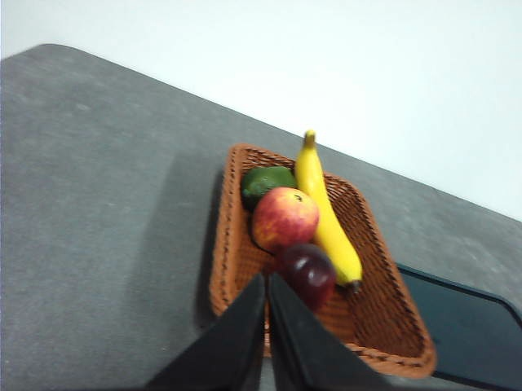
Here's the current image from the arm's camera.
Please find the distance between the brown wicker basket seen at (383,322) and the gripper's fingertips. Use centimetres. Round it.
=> 27cm
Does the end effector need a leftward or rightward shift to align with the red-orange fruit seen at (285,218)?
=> right
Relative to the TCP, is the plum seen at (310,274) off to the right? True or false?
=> true
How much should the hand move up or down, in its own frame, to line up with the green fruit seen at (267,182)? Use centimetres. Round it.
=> 6cm down
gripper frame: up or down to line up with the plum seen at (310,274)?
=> down
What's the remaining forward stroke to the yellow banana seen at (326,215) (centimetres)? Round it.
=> 29cm
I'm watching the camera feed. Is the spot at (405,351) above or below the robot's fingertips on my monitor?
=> below
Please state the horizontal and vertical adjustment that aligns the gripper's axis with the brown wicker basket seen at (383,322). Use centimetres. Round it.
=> 11cm to the right, 16cm down
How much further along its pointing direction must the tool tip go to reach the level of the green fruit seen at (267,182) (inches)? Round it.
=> 12in
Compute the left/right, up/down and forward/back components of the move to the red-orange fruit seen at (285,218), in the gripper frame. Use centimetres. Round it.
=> 2cm to the right, 8cm down, 23cm forward
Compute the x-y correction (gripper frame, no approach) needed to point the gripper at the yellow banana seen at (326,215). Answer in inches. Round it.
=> 3in to the right, 4in down
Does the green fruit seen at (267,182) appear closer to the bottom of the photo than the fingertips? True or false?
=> false
